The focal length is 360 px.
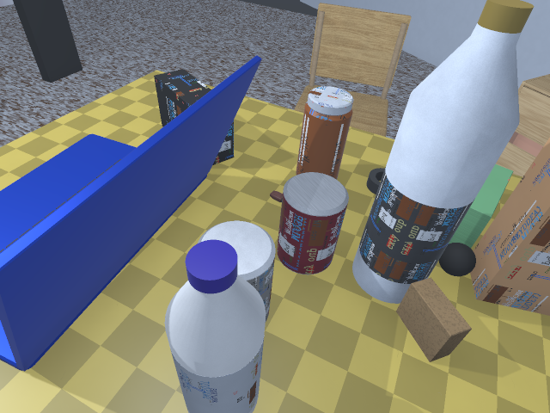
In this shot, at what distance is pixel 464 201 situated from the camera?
1.056ft

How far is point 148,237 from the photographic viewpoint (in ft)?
1.522

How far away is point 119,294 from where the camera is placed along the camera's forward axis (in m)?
0.412

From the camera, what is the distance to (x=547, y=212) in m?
0.340

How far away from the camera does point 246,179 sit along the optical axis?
1.913 feet

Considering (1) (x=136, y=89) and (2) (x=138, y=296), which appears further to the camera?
(1) (x=136, y=89)

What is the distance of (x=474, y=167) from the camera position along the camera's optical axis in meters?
0.293

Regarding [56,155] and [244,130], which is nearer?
[56,155]

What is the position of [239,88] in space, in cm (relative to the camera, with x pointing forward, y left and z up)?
(41.4, 4.1, 13.6)

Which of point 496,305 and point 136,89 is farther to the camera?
point 136,89

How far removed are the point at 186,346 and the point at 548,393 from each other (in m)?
0.374

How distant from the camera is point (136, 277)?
43.1cm

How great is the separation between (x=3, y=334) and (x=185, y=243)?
208 mm

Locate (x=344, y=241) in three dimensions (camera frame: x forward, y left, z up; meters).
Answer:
(0.497, -0.096, -0.048)

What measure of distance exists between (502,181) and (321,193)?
27.7 centimetres

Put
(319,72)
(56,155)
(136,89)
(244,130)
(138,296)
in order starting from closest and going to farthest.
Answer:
1. (138,296)
2. (56,155)
3. (244,130)
4. (136,89)
5. (319,72)

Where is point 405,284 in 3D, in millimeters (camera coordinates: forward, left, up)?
(402, -146, -87)

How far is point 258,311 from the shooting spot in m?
0.242

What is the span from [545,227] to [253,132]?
48.4cm

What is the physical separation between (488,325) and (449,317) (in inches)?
3.97

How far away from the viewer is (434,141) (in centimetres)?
28.9

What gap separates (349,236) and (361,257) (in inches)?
3.15

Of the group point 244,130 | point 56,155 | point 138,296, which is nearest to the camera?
point 138,296
